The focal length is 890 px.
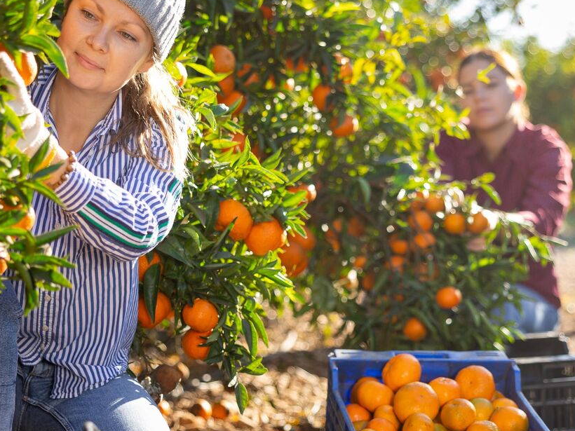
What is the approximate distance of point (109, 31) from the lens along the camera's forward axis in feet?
6.72

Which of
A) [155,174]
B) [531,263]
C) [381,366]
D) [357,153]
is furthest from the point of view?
[531,263]

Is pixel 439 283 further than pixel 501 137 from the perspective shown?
No

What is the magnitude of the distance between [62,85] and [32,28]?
1.83 ft

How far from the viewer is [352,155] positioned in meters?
3.14

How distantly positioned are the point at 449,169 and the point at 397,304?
3.66ft

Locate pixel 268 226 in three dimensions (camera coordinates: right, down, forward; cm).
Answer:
(-5, 3, 228)

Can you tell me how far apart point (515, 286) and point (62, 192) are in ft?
6.78

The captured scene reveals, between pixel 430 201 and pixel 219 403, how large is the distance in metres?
1.16

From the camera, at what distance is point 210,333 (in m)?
2.30

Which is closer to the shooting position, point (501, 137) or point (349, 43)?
point (349, 43)

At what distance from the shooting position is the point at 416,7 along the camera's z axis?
4017 millimetres

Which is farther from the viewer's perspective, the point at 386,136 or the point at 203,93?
the point at 386,136

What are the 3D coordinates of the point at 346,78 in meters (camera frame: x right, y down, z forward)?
(0.20, -0.46, 3.00)

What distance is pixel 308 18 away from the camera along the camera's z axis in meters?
2.92

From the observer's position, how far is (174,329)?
2541 millimetres

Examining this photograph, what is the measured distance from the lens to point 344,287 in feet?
10.7

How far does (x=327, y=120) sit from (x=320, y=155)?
134 mm

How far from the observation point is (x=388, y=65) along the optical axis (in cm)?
313

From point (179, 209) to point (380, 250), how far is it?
3.54 ft

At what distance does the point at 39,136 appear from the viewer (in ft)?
5.41

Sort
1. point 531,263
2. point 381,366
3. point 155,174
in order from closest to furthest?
point 155,174
point 381,366
point 531,263

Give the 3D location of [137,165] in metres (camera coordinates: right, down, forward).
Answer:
(-0.35, -0.12, 2.07)
